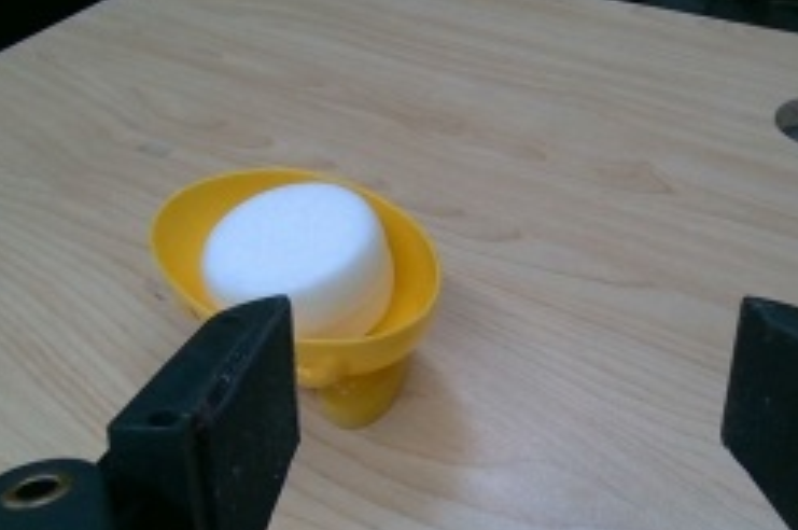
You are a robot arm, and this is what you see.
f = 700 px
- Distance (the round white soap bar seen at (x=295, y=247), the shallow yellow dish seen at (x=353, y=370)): 46 millimetres
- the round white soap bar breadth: 64 millimetres
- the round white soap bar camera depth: 237 millimetres
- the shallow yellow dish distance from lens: 230 millimetres
